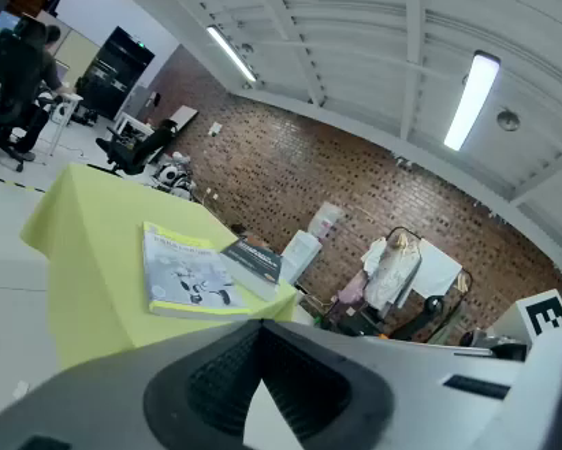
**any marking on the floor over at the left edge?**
Yellow and black striped tape

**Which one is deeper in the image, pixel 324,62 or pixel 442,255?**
pixel 324,62

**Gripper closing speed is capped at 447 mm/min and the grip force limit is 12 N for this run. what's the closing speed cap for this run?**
The closing speed is capped at 447 mm/min.

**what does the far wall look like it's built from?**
It looks like it's made of brick.

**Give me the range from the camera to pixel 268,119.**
3.70 m

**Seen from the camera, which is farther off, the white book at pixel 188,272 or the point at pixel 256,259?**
the point at pixel 256,259

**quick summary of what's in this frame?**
A tilted wrist-camera view of a workspace with books on a cloth-covered table, office chairs, a brick wall and a white ceiling with strip lights.

